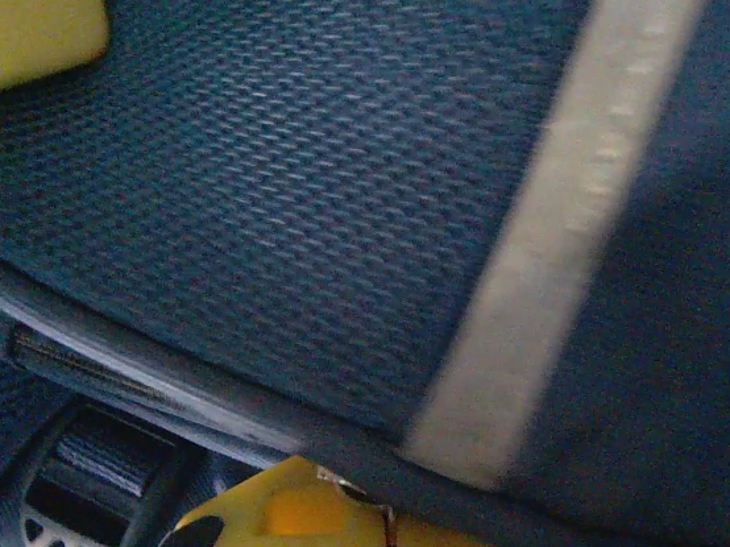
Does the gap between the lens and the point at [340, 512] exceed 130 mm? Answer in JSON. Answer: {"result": false}
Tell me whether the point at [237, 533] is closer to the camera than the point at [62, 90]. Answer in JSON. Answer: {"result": true}
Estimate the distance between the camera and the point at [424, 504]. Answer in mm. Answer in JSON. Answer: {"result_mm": 66}
